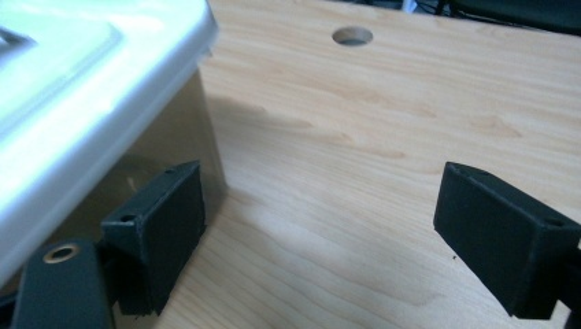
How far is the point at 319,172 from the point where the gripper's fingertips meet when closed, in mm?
125

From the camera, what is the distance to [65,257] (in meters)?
0.060

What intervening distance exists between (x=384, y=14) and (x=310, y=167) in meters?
0.279

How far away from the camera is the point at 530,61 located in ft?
1.003

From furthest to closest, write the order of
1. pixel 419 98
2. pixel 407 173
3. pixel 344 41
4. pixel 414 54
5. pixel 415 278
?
pixel 344 41 > pixel 414 54 > pixel 419 98 > pixel 407 173 > pixel 415 278

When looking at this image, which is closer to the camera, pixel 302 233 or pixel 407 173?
pixel 302 233

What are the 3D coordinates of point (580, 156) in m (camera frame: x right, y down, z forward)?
(0.221, -0.006, 0.226)

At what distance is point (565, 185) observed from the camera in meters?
0.211

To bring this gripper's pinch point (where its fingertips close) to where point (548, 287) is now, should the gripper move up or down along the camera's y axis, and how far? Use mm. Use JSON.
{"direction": "down", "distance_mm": 21}

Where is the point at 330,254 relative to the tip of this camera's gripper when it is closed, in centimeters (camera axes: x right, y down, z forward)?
(1.8, 5.2, 8.0)

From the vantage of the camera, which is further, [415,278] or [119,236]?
[415,278]

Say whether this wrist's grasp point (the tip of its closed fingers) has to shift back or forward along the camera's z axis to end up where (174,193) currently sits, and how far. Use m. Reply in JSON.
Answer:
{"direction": "back", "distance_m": 0.033}

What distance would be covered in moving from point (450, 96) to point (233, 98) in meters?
0.211

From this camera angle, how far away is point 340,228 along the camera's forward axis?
0.669 feet

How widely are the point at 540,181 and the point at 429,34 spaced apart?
0.217 metres

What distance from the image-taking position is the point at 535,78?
288mm

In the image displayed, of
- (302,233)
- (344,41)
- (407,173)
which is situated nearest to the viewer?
(302,233)

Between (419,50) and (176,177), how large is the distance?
335mm

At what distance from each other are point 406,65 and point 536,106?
12.3cm

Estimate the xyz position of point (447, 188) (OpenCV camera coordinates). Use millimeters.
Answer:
(49, 8, 93)

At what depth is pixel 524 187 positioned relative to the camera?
0.698 feet

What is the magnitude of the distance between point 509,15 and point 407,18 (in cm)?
62.7

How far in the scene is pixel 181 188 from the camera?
8.3 centimetres

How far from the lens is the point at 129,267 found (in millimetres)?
66

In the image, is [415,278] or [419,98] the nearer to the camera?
[415,278]

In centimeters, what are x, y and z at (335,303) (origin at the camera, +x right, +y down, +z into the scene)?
(2.6, 8.1, 17.3)

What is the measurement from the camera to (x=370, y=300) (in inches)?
6.82
